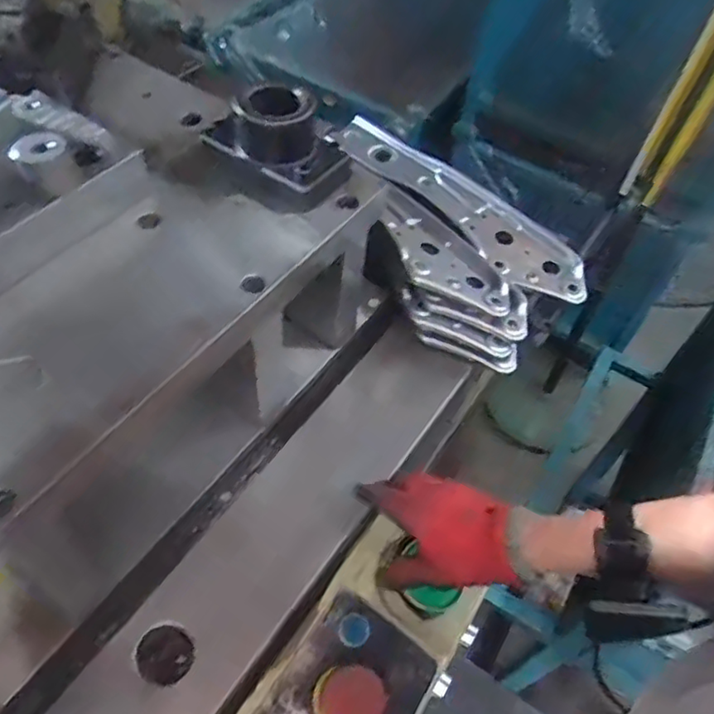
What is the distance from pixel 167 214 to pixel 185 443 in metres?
0.216

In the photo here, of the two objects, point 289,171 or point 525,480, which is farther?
point 525,480

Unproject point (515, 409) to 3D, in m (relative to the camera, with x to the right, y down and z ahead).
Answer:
(0.502, 0.166, 1.992)

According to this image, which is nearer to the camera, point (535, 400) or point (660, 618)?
point (660, 618)

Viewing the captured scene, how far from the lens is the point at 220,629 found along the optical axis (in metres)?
0.794

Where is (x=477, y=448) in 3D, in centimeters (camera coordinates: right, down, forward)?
(40.2, 30.5, 210.0)

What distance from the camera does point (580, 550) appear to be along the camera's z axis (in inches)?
18.86

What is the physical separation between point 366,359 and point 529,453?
1.407 meters

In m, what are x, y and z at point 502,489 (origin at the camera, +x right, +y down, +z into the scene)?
(0.494, 0.449, 2.139)

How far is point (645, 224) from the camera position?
1.908 m

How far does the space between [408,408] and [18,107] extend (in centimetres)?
53.6

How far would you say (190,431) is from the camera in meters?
0.609

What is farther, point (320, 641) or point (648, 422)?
point (648, 422)

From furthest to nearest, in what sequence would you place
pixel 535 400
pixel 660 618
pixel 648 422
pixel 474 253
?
pixel 535 400 → pixel 648 422 → pixel 474 253 → pixel 660 618

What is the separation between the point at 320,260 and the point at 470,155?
1.412m

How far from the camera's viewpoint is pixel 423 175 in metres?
0.921

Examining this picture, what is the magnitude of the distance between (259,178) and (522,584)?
419 millimetres

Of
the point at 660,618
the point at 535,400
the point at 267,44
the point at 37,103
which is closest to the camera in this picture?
the point at 660,618

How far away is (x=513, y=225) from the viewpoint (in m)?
0.871

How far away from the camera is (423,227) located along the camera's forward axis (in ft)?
2.744

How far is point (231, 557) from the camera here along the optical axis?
0.806 metres

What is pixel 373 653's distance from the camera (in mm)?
614

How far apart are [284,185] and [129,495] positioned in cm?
31.7
